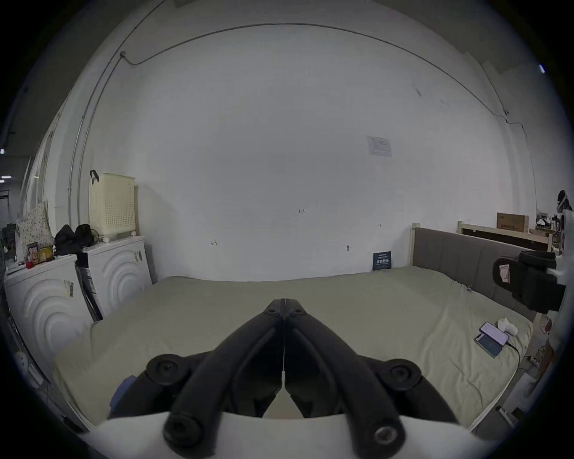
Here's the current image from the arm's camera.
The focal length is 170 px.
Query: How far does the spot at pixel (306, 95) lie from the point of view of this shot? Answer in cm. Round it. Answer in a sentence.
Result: From where the picture was taken, the spot at pixel (306, 95) is about 105 cm away.
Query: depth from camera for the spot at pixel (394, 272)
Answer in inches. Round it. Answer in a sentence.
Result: The distance between the lens and the spot at pixel (394, 272) is 42 in.
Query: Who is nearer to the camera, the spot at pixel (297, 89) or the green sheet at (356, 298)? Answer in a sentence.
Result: Of the spot at pixel (297, 89) and the green sheet at (356, 298), nearest the camera position is the green sheet at (356, 298).
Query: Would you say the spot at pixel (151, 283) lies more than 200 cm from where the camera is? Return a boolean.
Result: false
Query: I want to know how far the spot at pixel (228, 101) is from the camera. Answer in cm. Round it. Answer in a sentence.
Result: The z-distance from the camera to the spot at pixel (228, 101) is 104 cm.
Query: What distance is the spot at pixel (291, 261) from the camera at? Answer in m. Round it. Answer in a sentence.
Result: Seen from the camera, the spot at pixel (291, 261) lies at a depth of 1.17 m.
